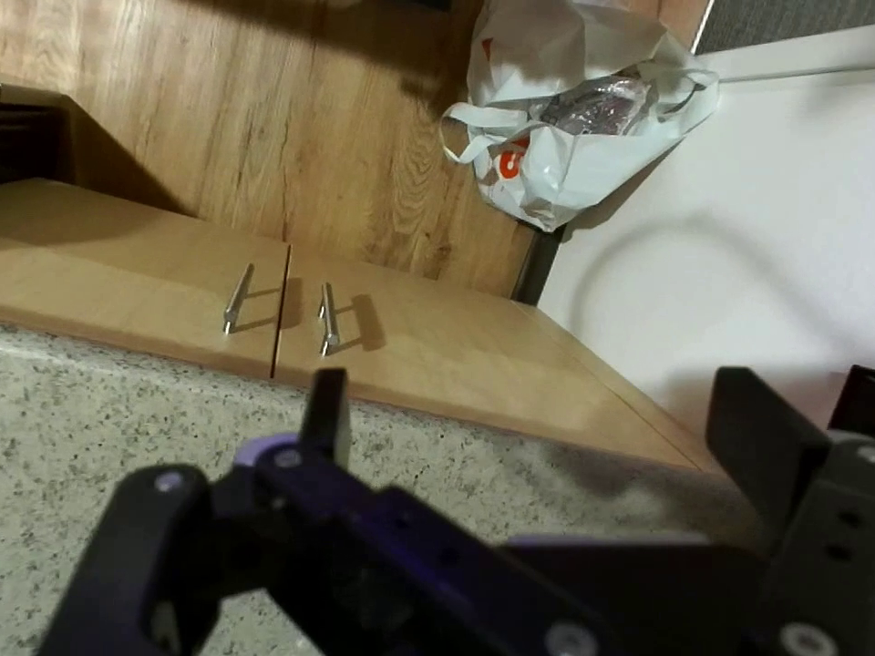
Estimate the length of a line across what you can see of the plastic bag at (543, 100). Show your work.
Actual size: about 31.8 cm
Edge pixels: (467, 68), (665, 153)
Size in the image = sqrt((665 - 467)^2 + (153 - 68)^2) = 215 px
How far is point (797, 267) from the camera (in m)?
0.658
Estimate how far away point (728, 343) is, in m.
0.730
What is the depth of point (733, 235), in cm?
76.7
